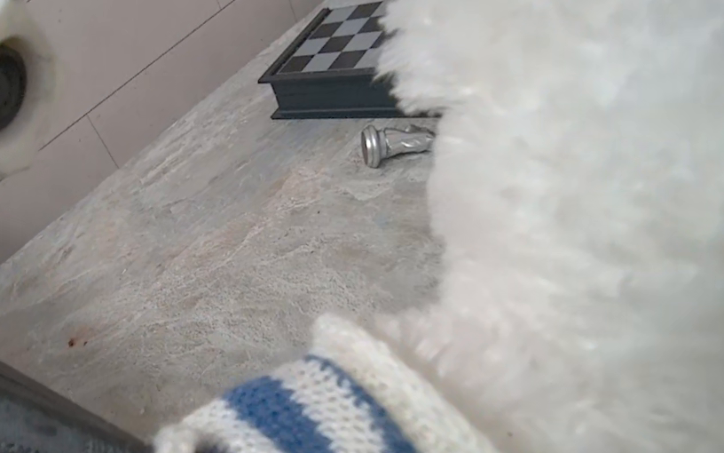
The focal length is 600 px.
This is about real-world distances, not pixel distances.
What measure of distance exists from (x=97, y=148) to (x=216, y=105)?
0.154m

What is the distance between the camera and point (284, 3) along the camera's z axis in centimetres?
81.4

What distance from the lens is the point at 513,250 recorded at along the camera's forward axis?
4.41 inches

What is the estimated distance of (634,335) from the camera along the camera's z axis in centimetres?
9.6

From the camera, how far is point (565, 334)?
10.1 cm

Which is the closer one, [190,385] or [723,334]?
[723,334]

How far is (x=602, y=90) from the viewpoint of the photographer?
108 mm

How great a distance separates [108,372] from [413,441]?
364 millimetres

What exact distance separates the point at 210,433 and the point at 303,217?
37.6 centimetres

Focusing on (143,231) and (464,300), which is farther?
(143,231)

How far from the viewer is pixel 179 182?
564mm

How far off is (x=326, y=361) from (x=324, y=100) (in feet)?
1.555

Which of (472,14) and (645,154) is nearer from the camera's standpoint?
(645,154)

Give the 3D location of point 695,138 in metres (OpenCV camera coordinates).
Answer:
(0.043, -0.010, 0.097)

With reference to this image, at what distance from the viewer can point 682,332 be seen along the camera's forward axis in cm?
9.4

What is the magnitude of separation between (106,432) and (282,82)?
50.5cm

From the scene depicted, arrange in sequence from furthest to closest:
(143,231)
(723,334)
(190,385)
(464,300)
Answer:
(143,231)
(190,385)
(464,300)
(723,334)

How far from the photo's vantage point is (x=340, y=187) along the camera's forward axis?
48.2cm

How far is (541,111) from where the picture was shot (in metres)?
0.115

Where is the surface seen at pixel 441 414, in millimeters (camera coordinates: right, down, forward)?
(11, 27, 94)

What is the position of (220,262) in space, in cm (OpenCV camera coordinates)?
(-11.4, 2.8, 45.5)

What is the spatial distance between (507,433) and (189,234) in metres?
0.434

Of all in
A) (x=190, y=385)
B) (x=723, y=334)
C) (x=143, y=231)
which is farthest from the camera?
(x=143, y=231)
